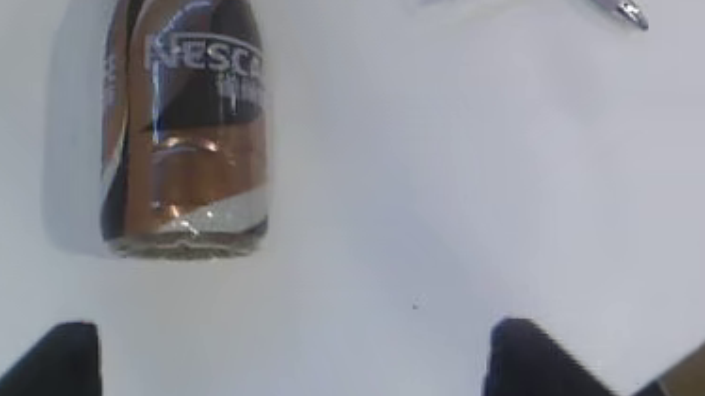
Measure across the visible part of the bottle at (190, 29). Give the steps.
True span ~ 5.0 cm
Endpoints: (110, 29), (257, 29)
Span in pixels = 257 - 110 = 147 px
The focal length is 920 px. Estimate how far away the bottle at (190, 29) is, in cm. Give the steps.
Depth = focal length * true span / span in pixels = 920 * 5.0 / 147 = 31.3 cm
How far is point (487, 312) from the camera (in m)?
0.36
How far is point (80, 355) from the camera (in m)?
0.10
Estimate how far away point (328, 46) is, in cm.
37.5
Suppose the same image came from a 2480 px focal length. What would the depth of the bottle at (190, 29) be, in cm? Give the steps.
Depth = focal length * true span / span in pixels = 2480 * 5.0 / 147 = 84.4 cm
